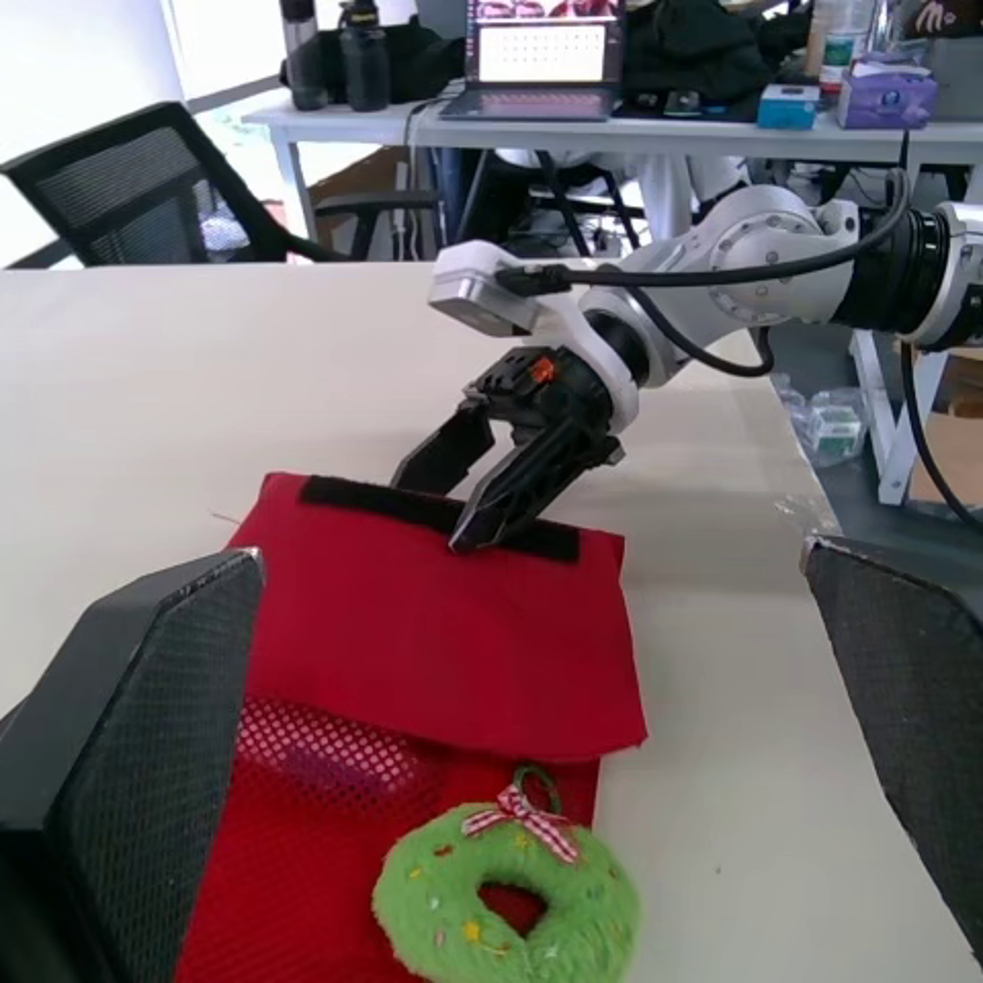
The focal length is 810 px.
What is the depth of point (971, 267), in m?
0.336
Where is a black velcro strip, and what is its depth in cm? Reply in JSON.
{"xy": [547, 541], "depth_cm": 35.8}
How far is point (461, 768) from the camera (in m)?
0.279
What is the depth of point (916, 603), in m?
0.077
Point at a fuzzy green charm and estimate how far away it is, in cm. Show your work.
Position in the image: (447, 936)
Opposite edges: (377, 883), (631, 883)
Span in the image = 631 - 377 = 254 px
True span: about 7.4 cm
Distance = focal length * true span / span in the image = 810 * 7.4 / 254 = 23.6 cm
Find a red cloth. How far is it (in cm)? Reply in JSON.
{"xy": [492, 650], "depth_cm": 31.1}
